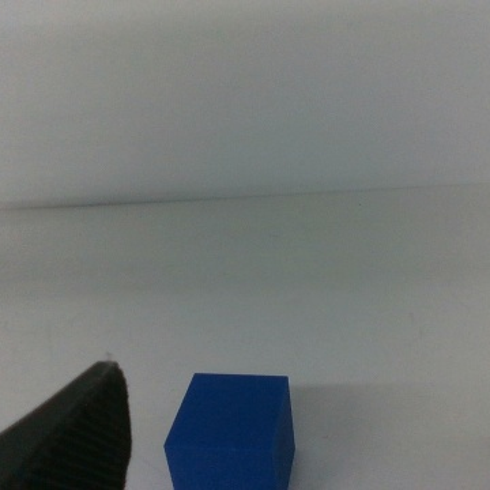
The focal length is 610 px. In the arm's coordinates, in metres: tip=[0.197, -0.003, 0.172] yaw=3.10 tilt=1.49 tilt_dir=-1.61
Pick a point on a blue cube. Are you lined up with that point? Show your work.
Blue cube: at (232, 429)
Going straight down, the gripper lands: below the picture
Gap right in the picture: about -0.038 m
Gap up in the picture: about 0.127 m
Picture right, in the arm's axes = (cos(yaw), sin(yaw)) = (cos(3.10), sin(3.10)) = (-0.999, 0.042)
Picture up, in the arm's axes = (-sin(yaw), cos(yaw)) = (-0.042, -0.999)
Move = gap right * picture right + gap up * picture up = -0.038 * (-0.999, 0.042) + 0.127 * (-0.042, -0.999) = (0.033, -0.128) m
New position = tip + move = (0.197, -0.003) + (0.033, -0.128) = (0.230, -0.131) m
Length of the move = sqrt(0.033^2 + (-0.128)^2) = 0.132 m
Lined up (within 0.02 m)? 0.132 >= 0.02, so no
